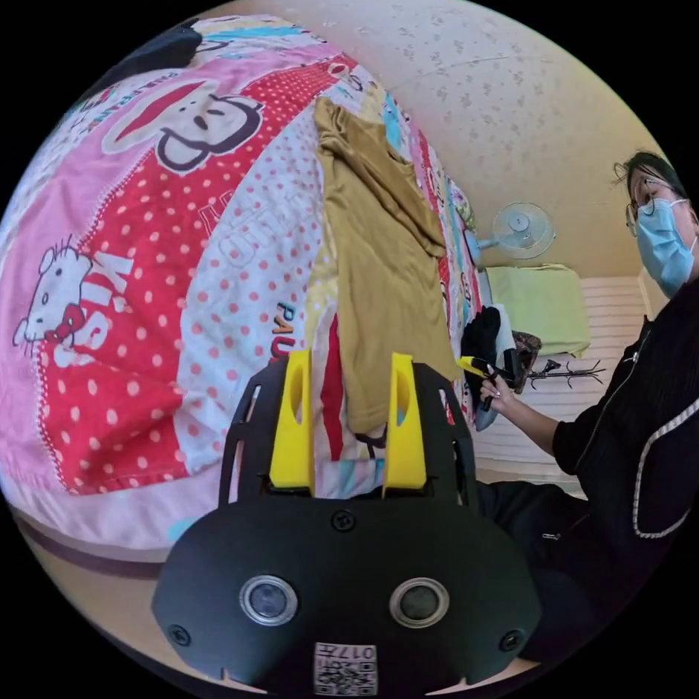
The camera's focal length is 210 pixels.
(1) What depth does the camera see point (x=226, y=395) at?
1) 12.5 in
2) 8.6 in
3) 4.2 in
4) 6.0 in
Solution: 4
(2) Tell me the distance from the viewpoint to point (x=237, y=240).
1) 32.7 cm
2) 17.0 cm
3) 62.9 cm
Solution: 2
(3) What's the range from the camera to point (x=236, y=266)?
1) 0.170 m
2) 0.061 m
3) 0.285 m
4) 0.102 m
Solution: 1
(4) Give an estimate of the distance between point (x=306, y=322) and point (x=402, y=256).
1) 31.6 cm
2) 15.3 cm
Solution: 1
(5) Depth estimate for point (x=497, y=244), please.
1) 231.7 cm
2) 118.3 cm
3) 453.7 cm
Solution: 2
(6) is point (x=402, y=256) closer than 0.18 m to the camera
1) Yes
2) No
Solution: 2
